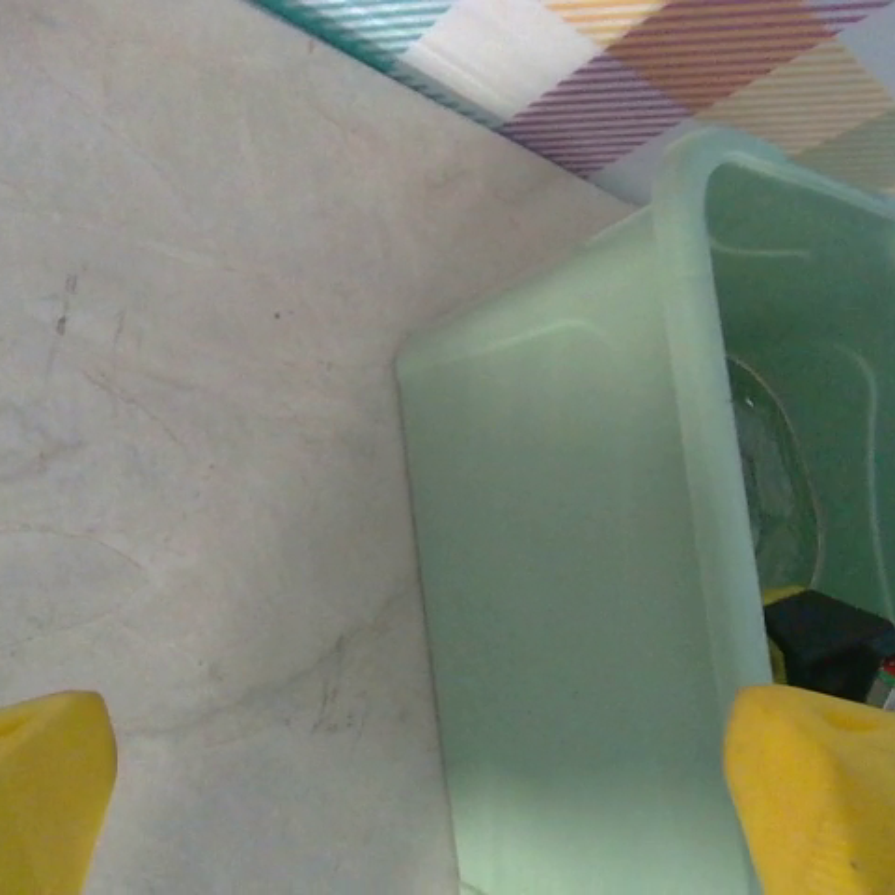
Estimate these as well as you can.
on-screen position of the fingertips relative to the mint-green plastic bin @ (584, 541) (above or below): below
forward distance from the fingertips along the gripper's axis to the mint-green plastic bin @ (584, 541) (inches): 7
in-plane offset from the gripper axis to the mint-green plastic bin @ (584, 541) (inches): right 3, down 3
